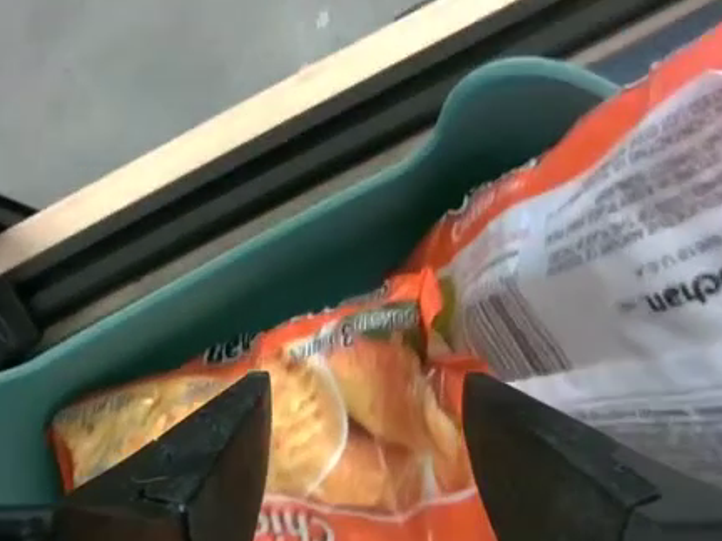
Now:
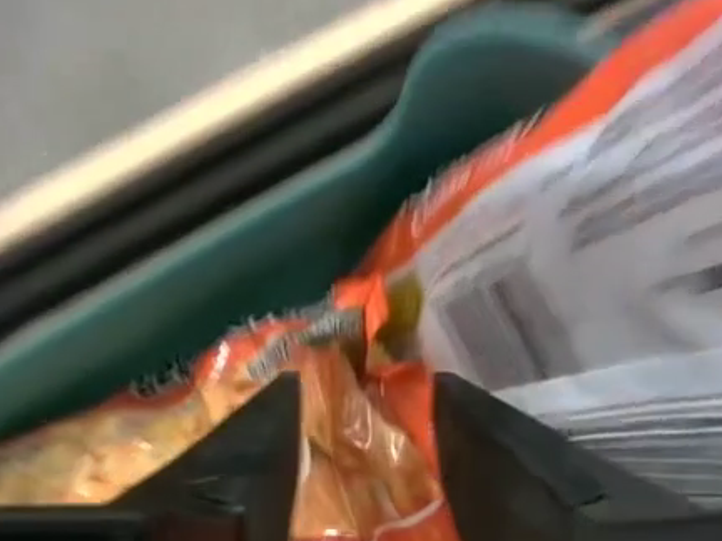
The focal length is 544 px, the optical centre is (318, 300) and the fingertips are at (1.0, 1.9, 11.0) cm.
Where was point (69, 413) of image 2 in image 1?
[153, 373]
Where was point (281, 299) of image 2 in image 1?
[335, 288]
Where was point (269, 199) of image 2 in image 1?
[319, 202]
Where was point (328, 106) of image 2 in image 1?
[384, 103]
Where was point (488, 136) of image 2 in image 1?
[513, 165]
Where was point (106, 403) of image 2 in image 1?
[184, 366]
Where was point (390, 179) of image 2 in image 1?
[435, 185]
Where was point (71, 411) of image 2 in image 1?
[149, 373]
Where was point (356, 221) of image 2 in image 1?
[403, 222]
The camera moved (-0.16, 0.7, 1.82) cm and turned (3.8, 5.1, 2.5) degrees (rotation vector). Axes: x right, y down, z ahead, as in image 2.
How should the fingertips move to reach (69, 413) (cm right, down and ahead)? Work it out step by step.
In image 1: (153, 373)
Lens distortion: small, but the point shifts too little to triangulate reliably
Depth ≈ 14.4 cm
Right of the camera = (x − centre x) × depth ÷ focal length = (69 − 318) × 14.4 ÷ 544 = -6.6 cm
Down from the camera = (y − centre y) × depth ÷ focal length = (413 − 300) × 14.4 ÷ 544 = 3.0 cm
Offset = (right, down, depth) − fingertips = (-6.6, 3.0, 14.4) − (1.0, 1.9, 11.0) = (-7.6, 1.1, 3.4) cm
If I closed now, would that point be between the fingertips? no
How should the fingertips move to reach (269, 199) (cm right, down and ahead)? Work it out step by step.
In image 1: (319, 202)
Lens distortion: small
With the camera's turn undone = (319, 202) rotated by (-3.8, -5.1, -2.5) degrees = (267, 240)
Parallax in y = 240 − 199 = 41 px
Pixels from centre = 240 − 300 = -60 px
Depth = (focal length × move down − pixels from centre × move ahead) ÷ parallax = (544 × 0.7 − (-60) × 1.82) ÷ 41 = (380.8 − (-109.2)) ÷ 41 = 490 ÷ 41 = 12.0 cm
Right of the camera = (x − centre x) × depth ÷ focal length = (269 − 318) × 12.0 ÷ 544 = -1.1 cm
Down from the camera = (y − centre y) × depth ÷ focal length = (199 − 300) × 12.0 ÷ 544 = -2.2 cm
Offset = (right, down, depth) − fingertips = (-1.1, -2.2, 12.0) − (1.0, 1.9, 11.0) = (-2.1, -4.1, 1.0) cm
If I closed now, would that point be between the fingertips? no
